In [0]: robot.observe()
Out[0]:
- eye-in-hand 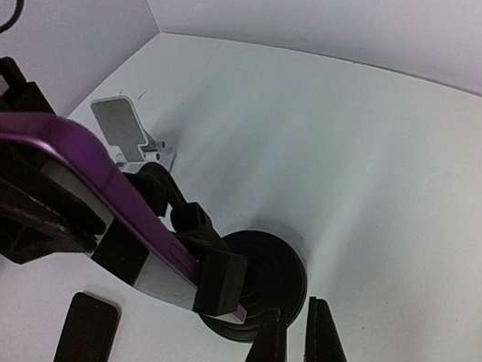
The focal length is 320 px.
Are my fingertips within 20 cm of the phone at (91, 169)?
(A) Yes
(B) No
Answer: A
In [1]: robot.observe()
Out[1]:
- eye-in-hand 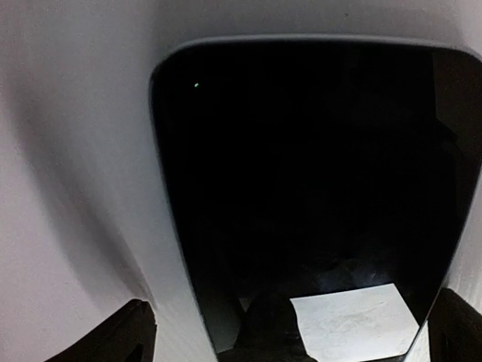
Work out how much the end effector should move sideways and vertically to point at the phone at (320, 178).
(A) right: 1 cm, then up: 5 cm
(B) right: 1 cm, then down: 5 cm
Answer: A
